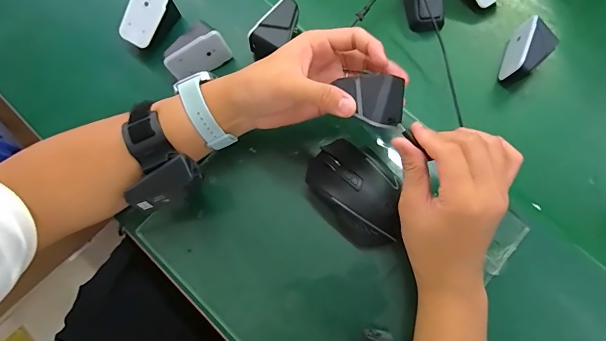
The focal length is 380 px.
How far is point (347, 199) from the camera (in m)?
0.352
